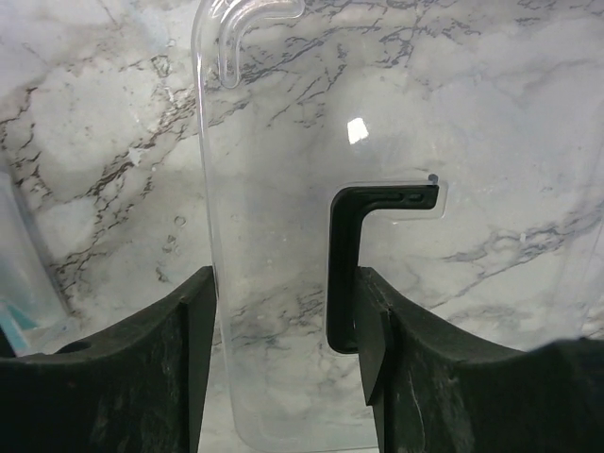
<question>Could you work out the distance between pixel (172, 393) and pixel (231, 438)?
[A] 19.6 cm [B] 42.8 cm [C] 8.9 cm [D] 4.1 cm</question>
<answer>[A] 19.6 cm</answer>
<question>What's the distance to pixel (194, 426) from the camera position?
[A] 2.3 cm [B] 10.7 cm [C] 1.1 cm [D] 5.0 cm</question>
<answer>[B] 10.7 cm</answer>
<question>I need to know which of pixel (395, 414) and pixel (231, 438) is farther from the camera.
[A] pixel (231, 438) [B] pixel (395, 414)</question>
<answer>[A] pixel (231, 438)</answer>
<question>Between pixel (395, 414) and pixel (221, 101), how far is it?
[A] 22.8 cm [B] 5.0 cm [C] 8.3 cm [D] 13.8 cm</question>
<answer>[D] 13.8 cm</answer>
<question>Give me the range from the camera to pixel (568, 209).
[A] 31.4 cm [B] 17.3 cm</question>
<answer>[B] 17.3 cm</answer>
